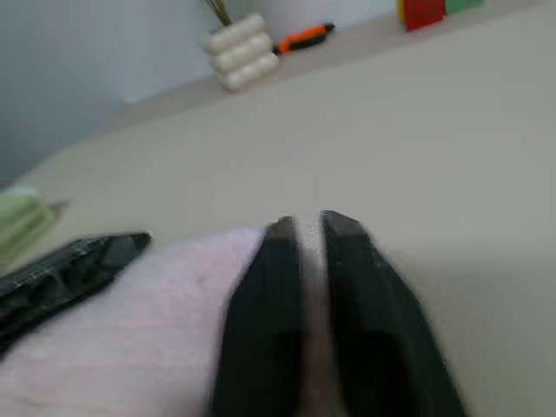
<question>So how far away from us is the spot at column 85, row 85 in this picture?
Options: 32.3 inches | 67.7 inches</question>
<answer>32.3 inches</answer>
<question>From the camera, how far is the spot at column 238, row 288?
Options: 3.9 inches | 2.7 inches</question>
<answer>2.7 inches</answer>
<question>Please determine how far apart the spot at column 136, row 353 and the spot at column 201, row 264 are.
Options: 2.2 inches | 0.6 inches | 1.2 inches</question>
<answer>1.2 inches</answer>
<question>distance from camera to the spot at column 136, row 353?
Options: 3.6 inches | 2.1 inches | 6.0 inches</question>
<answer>3.6 inches</answer>
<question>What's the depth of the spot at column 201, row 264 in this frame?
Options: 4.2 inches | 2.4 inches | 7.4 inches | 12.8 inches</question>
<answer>4.2 inches</answer>
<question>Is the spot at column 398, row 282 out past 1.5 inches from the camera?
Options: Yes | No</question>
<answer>Yes</answer>
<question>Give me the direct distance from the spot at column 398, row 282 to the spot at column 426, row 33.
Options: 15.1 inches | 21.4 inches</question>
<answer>15.1 inches</answer>
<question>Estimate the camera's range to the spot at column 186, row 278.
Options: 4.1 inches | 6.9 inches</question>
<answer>4.1 inches</answer>
